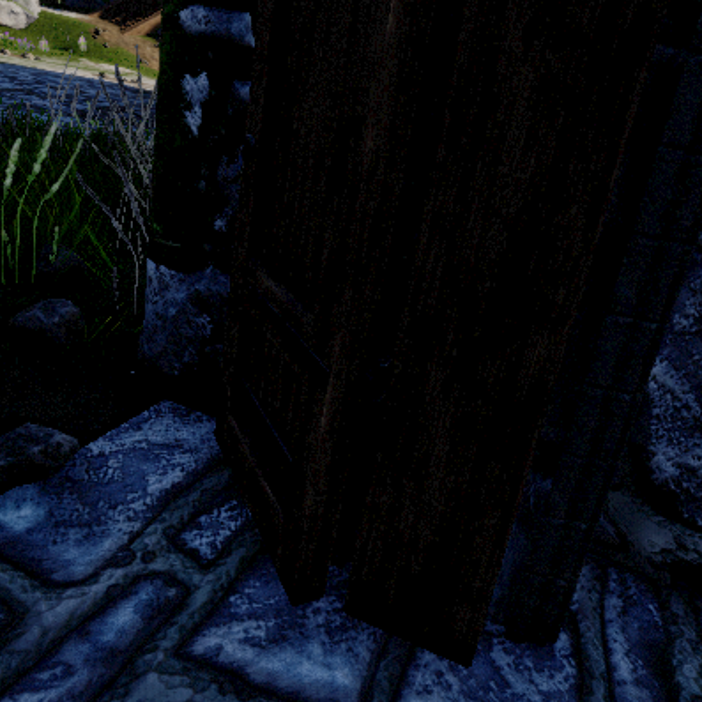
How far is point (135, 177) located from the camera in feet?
16.3

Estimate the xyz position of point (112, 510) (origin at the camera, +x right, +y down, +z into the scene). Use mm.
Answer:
(-697, 454, 1868)

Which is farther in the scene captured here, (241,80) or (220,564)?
(241,80)

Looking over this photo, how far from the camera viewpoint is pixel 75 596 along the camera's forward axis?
1591 millimetres

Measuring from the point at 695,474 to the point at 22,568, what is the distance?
1898mm

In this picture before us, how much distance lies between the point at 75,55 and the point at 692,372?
28.1 metres

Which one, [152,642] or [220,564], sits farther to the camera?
[220,564]

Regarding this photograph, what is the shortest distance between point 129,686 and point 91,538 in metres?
0.48

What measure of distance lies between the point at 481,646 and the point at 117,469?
1265 mm

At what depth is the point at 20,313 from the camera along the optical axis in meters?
2.81

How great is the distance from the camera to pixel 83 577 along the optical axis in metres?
1.64

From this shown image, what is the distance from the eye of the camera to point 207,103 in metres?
1.92

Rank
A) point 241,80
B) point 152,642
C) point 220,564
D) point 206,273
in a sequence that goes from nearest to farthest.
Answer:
1. point 152,642
2. point 220,564
3. point 241,80
4. point 206,273

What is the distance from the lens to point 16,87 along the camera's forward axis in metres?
10.6

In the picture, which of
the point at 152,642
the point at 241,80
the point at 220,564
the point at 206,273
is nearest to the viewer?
the point at 152,642

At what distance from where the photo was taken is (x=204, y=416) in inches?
93.5

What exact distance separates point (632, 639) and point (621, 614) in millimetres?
83

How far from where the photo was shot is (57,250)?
340 centimetres

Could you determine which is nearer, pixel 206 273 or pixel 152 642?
pixel 152 642

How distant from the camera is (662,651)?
162 cm

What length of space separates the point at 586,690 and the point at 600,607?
0.99ft

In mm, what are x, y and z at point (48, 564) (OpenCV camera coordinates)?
(-772, 537, 1667)

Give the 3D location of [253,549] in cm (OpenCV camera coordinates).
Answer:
(-27, 56, 179)
